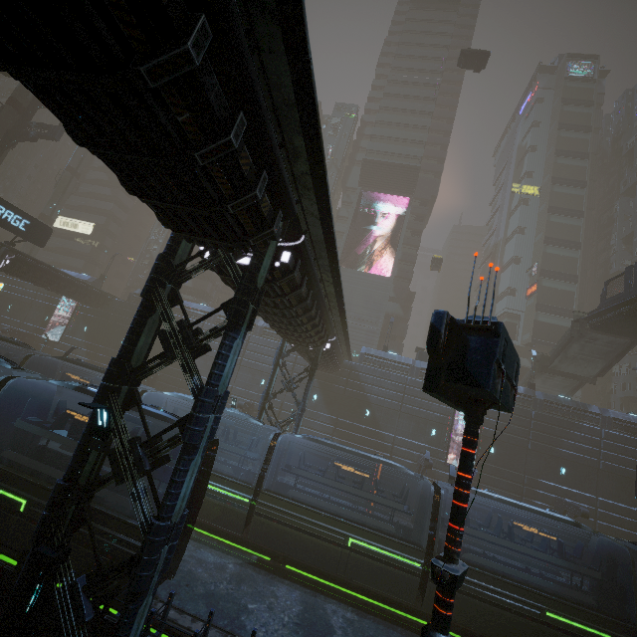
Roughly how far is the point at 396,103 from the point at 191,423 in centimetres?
6235

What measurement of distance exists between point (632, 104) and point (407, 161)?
57.8 metres

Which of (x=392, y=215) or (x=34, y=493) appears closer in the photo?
(x=34, y=493)

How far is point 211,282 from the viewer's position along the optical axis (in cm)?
5159

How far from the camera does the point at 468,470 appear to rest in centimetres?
607

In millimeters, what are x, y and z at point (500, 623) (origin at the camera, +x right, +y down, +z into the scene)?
(7561, 12698, 13258)

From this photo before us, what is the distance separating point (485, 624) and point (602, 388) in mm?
60455

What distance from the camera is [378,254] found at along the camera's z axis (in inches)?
2788

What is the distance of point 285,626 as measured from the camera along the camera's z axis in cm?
1190

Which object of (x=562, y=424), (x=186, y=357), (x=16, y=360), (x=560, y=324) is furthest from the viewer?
(x=560, y=324)

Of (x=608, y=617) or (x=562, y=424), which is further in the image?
(x=562, y=424)

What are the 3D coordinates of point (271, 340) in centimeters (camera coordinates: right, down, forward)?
(-536, 254, 3609)

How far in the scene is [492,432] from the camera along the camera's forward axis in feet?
101

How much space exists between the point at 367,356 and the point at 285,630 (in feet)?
82.1

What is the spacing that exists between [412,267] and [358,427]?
30108mm

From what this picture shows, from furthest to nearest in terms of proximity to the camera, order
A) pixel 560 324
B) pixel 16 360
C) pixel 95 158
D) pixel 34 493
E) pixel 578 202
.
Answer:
pixel 95 158 → pixel 578 202 → pixel 560 324 → pixel 16 360 → pixel 34 493

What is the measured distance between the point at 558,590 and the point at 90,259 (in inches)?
2839

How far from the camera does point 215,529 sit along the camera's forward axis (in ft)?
53.3

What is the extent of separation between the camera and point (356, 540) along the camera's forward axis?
14.6m

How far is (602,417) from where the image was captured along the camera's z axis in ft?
99.7

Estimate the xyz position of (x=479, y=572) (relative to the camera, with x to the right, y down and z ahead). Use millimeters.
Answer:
(6928, 10960, 13727)

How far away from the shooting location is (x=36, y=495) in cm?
1030

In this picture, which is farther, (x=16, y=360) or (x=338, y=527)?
(x=16, y=360)
